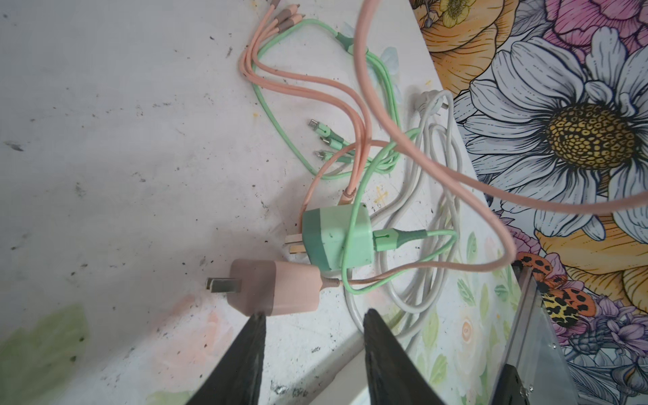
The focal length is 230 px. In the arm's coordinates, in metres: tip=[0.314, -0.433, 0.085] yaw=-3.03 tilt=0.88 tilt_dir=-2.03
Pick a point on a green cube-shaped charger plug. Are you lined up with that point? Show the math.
Green cube-shaped charger plug: pixel (325, 222)
Going straight down, the gripper lands at: (284, 309)
Error right in the image ≈ 0.029 m
Error up in the image ≈ 0.046 m
Image right, in the arm's axes = (cos(yaw), sin(yaw)) = (cos(-3.03), sin(-3.03)) = (-0.994, -0.111)
Image up, in the arm's axes = (-sin(yaw), cos(yaw)) = (0.111, -0.994)
Move = error right × image right + error up × image up = 0.029 × (-0.994, -0.111) + 0.046 × (0.111, -0.994) = (-0.024, -0.049) m
New position = tip + move = (0.314, -0.433) + (-0.024, -0.049) = (0.290, -0.482) m
Length of the move = √((-0.024)² + (-0.049)²) = 0.055 m
Lined up (within 0.02 m)? 0.055 ≥ 0.02, so no
